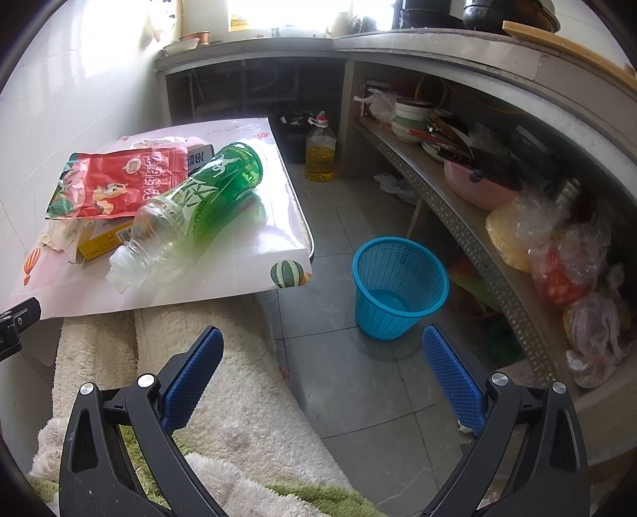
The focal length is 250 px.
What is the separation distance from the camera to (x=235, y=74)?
1.12 m

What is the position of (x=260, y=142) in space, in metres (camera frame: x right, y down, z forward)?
(-0.131, -0.242, 0.442)

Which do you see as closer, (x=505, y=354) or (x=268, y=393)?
(x=268, y=393)

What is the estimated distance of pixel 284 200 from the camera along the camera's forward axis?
0.30 meters

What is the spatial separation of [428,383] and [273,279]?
588 mm

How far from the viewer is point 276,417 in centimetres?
17.6

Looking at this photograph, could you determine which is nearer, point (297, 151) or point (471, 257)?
point (471, 257)

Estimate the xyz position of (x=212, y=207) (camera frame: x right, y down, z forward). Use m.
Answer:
(-0.115, -0.056, 0.227)

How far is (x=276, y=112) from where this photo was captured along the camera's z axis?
1.35 m

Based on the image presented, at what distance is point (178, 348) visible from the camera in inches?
6.97

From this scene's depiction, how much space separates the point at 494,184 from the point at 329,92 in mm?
1292

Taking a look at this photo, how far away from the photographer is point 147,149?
26.5 cm

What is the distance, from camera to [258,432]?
0.16 m

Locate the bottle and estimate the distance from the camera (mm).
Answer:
(199, 206), 209 mm

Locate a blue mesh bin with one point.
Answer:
(398, 286)

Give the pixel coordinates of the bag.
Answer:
(119, 179)

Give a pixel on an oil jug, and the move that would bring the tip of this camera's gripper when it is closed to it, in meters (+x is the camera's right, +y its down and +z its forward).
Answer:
[321, 147], offset (-0.020, -0.605, 0.988)

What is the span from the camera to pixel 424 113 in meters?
0.70

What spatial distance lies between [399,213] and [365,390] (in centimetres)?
80.5

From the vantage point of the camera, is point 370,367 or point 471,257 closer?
point 471,257

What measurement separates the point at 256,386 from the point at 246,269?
10.8 cm
